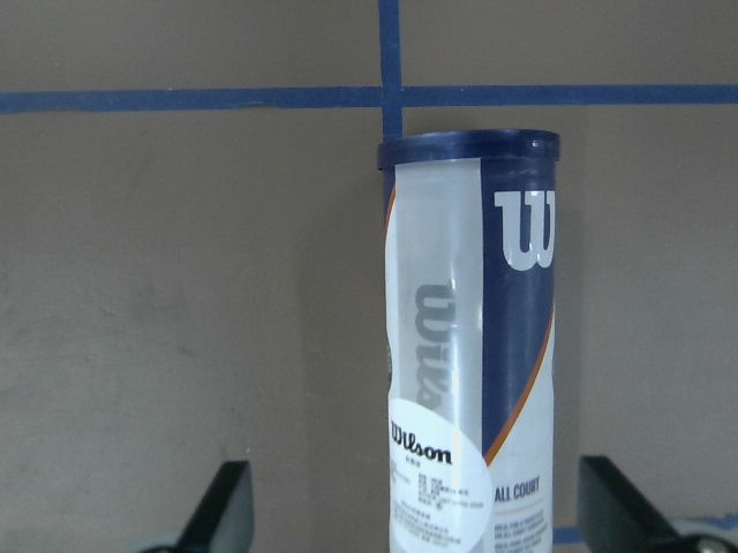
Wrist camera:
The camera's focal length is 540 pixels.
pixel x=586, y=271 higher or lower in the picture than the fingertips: Higher.
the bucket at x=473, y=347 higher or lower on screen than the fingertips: Higher.
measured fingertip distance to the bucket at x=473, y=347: 6.2 cm.
